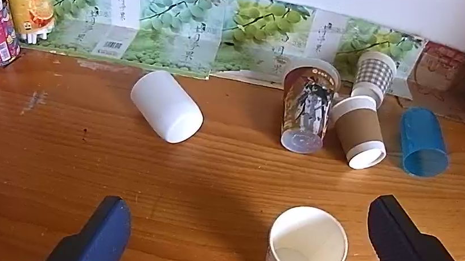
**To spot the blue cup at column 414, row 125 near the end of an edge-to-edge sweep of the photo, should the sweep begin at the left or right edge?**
left

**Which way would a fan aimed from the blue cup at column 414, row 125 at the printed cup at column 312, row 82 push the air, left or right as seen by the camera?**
left

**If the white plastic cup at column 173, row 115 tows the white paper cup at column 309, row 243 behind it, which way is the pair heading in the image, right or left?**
left

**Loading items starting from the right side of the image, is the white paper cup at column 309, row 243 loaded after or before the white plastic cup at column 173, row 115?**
before

